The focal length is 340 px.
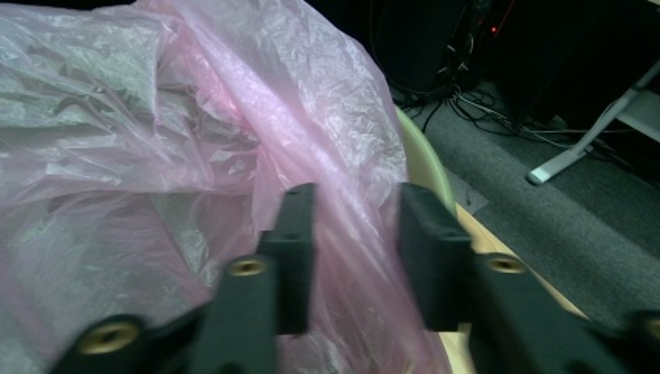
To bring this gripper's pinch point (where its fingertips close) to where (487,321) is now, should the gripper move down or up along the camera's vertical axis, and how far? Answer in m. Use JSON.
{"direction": "down", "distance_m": 0.019}

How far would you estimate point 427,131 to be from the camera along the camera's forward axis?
160.3 centimetres

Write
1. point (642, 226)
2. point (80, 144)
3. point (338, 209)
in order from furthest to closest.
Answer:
point (642, 226) > point (80, 144) > point (338, 209)

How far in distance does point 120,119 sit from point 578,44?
5.040ft

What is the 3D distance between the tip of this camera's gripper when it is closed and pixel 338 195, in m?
0.009

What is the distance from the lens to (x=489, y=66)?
1.85m

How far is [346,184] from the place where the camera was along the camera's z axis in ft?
0.36

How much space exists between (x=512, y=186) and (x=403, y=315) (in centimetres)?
155.4

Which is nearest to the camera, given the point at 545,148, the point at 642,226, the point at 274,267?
the point at 274,267

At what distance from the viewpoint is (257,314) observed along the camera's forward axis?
5.6 cm

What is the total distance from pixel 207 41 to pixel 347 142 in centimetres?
9.7

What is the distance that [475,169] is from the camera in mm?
1481

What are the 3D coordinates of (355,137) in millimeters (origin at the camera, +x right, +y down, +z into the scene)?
(10, -19, 129)

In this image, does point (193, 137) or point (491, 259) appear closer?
point (491, 259)

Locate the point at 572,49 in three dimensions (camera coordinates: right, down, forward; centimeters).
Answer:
(89.4, -50.8, 123.7)

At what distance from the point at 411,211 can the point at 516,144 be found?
5.897 ft

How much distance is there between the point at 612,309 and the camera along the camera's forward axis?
3.678 feet

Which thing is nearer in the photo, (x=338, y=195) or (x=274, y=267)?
(x=274, y=267)

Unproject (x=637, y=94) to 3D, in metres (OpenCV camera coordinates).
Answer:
(1.241, -0.373, 1.355)

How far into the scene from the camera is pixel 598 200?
1.46 metres

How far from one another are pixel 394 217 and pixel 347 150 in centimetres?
3.2

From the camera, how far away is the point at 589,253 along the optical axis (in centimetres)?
126.0

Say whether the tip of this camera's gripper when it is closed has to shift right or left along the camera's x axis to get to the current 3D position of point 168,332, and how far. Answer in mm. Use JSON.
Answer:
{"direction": "left", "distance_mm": 37}

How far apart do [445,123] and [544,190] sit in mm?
526

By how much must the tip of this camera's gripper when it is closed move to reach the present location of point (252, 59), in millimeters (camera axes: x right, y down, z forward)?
(-45, -67, 49)

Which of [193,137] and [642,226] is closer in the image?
[193,137]

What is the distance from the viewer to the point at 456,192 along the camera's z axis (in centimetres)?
137.2
